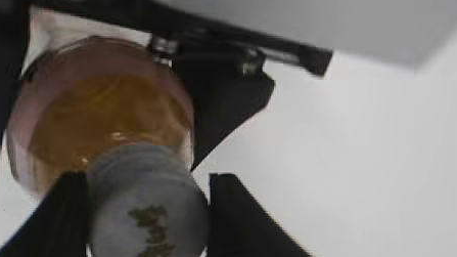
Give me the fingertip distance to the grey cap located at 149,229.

Around 11 mm

